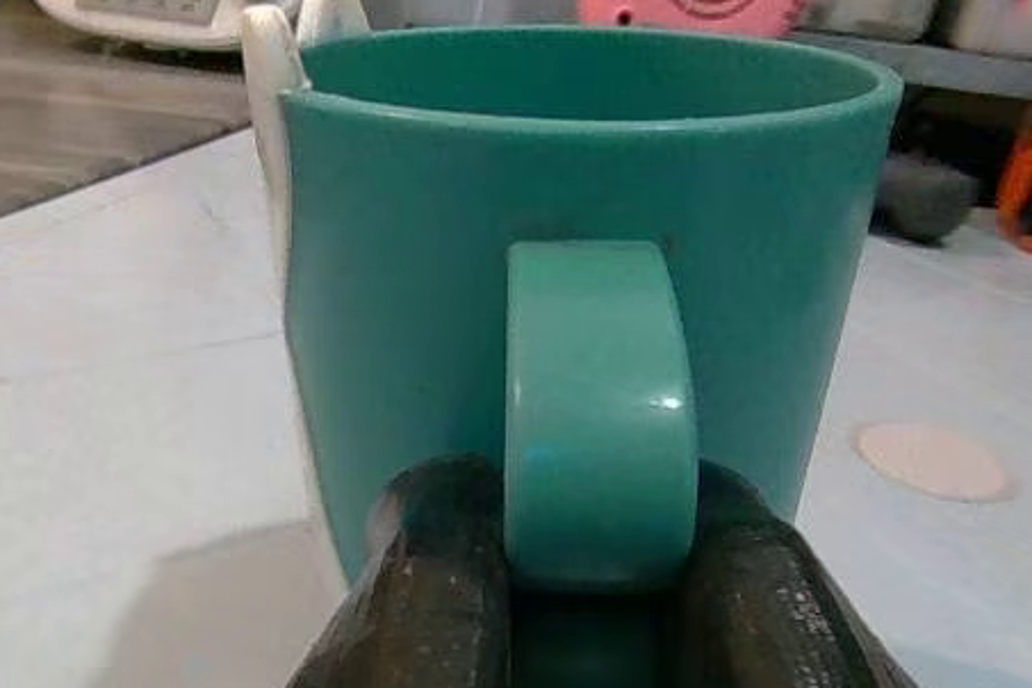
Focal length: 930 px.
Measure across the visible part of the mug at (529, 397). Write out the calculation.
Physical size ≈ 7.2 cm
Edge pixels: (294, 365), (815, 436)
Size in the image = sqrt((815 - 294)^2 + (436 - 365)^2) = 526 px
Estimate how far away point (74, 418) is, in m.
0.26
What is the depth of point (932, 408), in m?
0.31
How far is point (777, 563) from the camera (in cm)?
7.1
